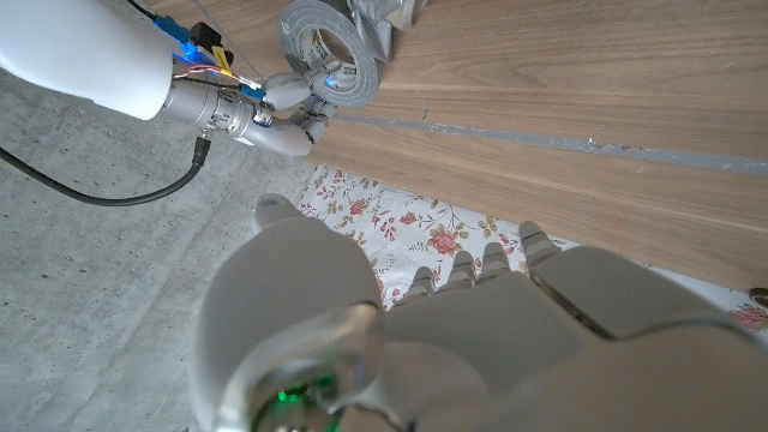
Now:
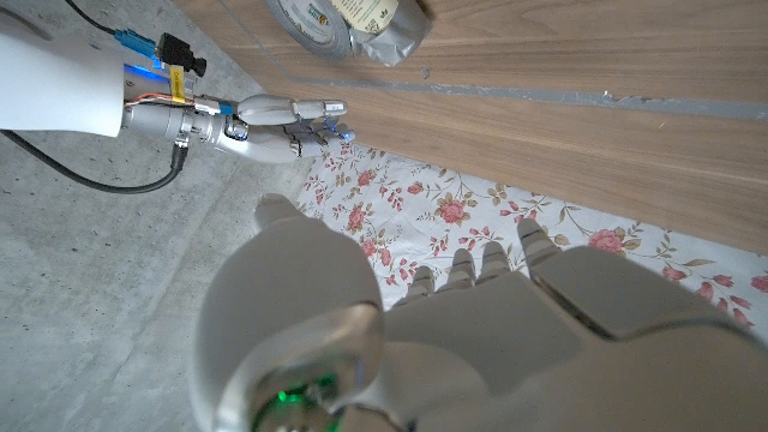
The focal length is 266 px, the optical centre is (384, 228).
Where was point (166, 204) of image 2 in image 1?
[150, 229]
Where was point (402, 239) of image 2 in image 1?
[395, 269]
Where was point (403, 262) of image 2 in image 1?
[396, 292]
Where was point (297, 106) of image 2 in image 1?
moved
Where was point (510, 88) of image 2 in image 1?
[503, 131]
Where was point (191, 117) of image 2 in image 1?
moved
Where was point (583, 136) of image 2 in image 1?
[570, 176]
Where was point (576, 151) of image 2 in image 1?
[563, 190]
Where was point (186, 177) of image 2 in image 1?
[174, 200]
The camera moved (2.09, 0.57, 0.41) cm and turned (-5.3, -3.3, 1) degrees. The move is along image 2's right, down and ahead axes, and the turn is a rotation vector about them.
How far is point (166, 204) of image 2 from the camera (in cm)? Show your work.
Match in image 1: (150, 229)
Lens distortion: small
Without the rotation = (150, 229) rotated by (5.3, 3.3, -1) degrees = (175, 209)
Shift in x = 175 - 166 = 9 px, too small to triangulate
Depth ~ 69.5 cm
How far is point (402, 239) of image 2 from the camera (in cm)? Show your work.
Match in image 1: (395, 269)
Lens distortion: small
Without the rotation = (395, 269) rotated by (5.3, 3.3, -1) degrees = (411, 244)
Shift in x = 411 - 402 = 9 px, too small to triangulate
Depth ~ 65.2 cm
